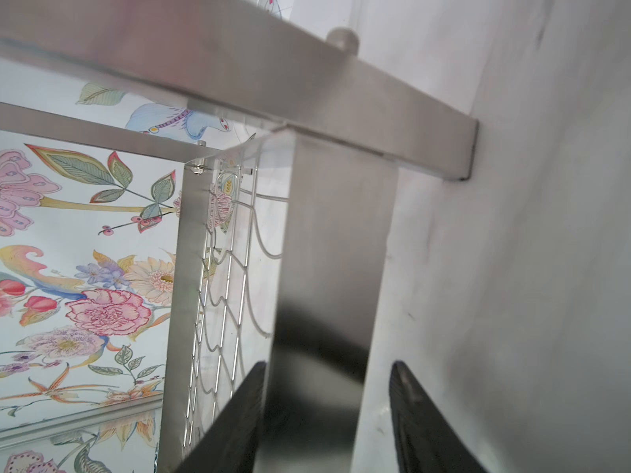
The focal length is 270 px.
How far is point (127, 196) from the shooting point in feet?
1.284

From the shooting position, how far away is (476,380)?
88 millimetres

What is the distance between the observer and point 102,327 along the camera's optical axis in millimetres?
569

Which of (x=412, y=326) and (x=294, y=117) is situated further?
(x=412, y=326)

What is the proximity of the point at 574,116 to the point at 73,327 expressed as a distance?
2.446 ft

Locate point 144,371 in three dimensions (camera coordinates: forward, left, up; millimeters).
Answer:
(741, 451, -333)

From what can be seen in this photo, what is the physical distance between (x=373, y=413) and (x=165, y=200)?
403 millimetres

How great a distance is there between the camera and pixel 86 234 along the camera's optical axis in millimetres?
414

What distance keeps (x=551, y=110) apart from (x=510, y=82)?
1.7cm

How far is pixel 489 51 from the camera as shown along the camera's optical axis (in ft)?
0.284

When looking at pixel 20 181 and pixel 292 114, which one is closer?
pixel 292 114

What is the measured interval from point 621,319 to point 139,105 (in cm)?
41.3

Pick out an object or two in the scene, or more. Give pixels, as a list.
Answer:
- straight flat leg (336, 253)

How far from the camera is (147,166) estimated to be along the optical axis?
0.370 meters

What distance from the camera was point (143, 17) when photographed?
0.048 metres

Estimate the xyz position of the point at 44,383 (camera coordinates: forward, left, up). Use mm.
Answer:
(637, 603, -308)

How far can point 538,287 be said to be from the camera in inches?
2.92

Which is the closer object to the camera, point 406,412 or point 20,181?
point 406,412
